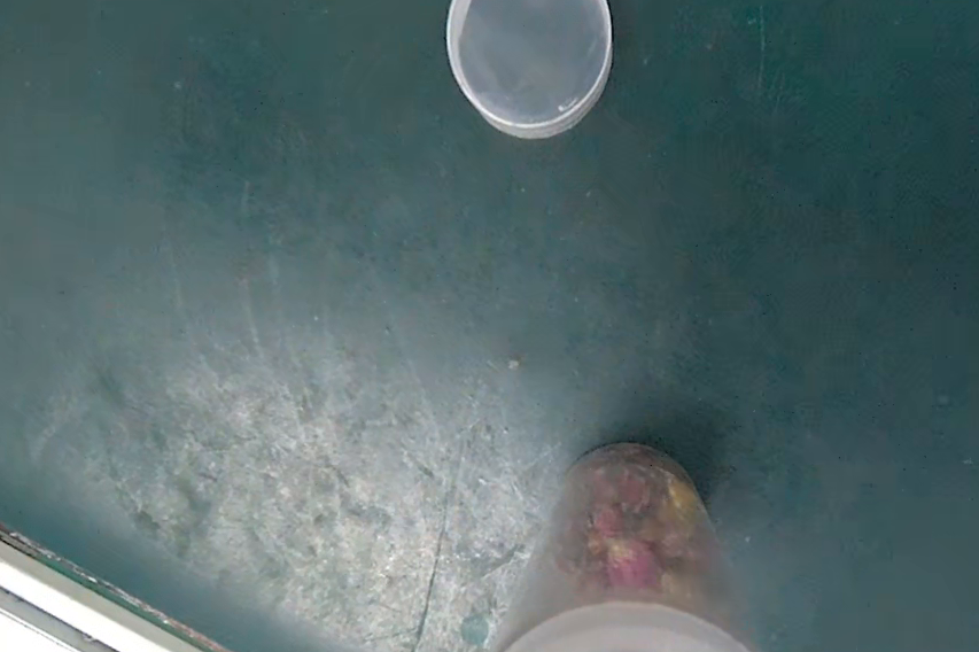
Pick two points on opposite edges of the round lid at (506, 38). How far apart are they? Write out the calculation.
Actual size ≈ 5.6 cm
Edge pixels: (447, 38), (611, 38)
Apparent size = 611 − 447 = 164 px
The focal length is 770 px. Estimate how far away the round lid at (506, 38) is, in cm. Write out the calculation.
Depth = focal length × actual size / apparent size = 770 × 5.6 / 164 = 26.3 cm
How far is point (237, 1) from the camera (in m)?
0.274
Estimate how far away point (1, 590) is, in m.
0.313
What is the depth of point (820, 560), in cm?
28.0
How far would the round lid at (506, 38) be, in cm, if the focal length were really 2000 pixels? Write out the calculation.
Depth = focal length × actual size / apparent size = 2000 × 5.6 / 164 = 68.3 cm
